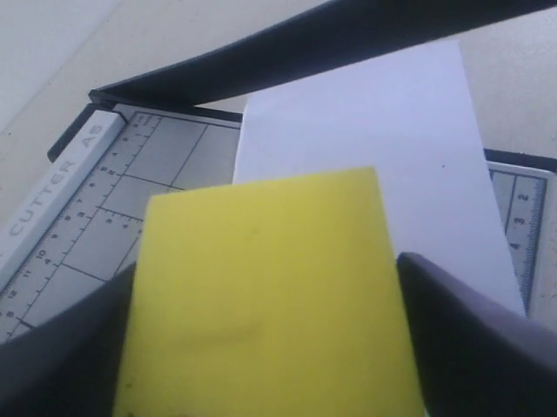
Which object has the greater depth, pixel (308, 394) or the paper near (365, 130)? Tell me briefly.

the paper near (365, 130)

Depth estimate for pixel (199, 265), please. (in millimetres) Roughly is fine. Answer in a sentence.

That's 106 mm.

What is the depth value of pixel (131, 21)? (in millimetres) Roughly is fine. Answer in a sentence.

The camera is 380 mm from pixel (131, 21).

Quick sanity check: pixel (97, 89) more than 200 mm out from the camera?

Yes

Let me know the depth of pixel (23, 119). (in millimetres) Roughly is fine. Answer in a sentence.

Its depth is about 341 mm.

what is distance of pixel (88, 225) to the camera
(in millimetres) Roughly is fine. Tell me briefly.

Somewhere near 204 mm.

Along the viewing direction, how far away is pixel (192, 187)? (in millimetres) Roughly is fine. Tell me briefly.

About 200 mm.

